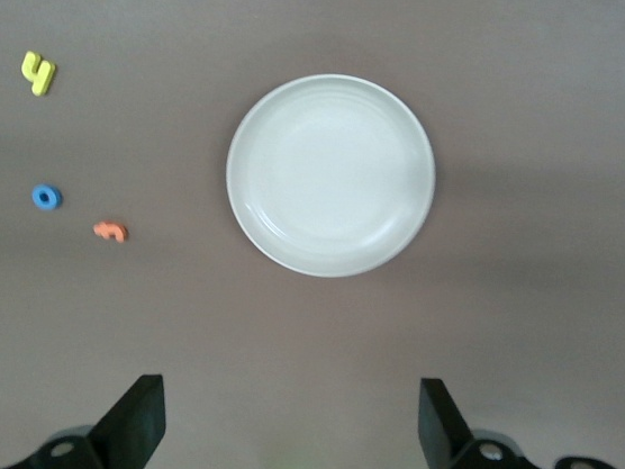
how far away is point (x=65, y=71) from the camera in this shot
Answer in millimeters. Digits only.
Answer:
417
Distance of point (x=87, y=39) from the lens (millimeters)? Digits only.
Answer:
406
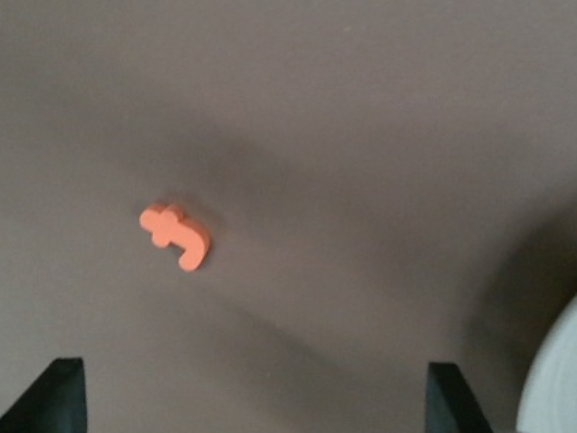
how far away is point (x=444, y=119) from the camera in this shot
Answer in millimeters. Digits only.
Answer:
212
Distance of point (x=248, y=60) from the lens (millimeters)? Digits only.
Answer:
216
